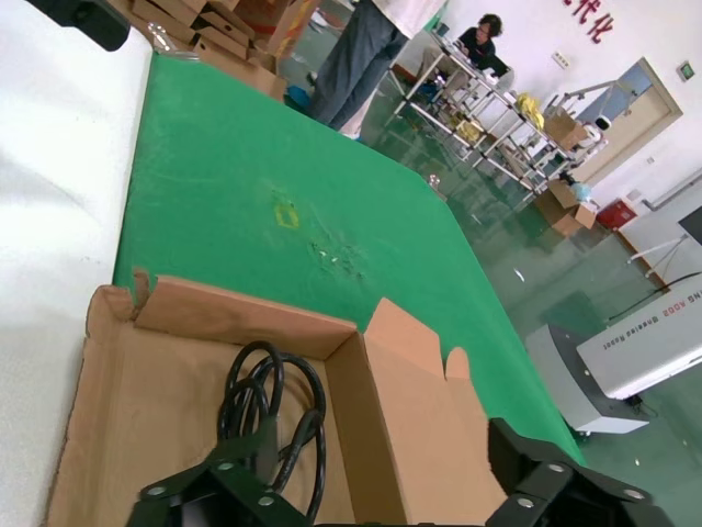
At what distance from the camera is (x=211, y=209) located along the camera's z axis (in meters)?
0.446

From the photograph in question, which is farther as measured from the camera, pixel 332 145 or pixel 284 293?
pixel 332 145

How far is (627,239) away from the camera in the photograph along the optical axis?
620.8cm

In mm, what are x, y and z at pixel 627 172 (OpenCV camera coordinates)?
(3845, -1304, 5960)

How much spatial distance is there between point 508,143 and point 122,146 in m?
5.402

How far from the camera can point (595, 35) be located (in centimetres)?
487.8

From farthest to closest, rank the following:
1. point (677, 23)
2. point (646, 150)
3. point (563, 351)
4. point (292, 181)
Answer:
point (646, 150) > point (677, 23) > point (563, 351) > point (292, 181)

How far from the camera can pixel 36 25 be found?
47.0 cm

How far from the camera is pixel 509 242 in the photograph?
3.751 metres

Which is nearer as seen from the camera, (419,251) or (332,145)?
(419,251)

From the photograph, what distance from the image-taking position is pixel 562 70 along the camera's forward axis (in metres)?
5.100

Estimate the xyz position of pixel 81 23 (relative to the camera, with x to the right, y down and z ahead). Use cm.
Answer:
(-17.1, -15.3, 26.7)

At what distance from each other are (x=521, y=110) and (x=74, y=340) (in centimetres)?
456.1

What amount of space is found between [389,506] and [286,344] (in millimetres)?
149

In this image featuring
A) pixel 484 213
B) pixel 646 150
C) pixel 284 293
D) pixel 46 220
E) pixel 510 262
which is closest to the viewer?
pixel 46 220

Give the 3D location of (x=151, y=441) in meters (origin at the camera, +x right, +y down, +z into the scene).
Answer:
(-0.126, 0.110, 0.266)

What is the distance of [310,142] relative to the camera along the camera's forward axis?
0.690 meters

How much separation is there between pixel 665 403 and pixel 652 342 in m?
1.965

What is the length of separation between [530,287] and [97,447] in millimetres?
3475

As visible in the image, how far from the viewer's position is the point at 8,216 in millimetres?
312

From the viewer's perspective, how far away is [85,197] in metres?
0.364

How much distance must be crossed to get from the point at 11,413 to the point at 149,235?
17.5 centimetres
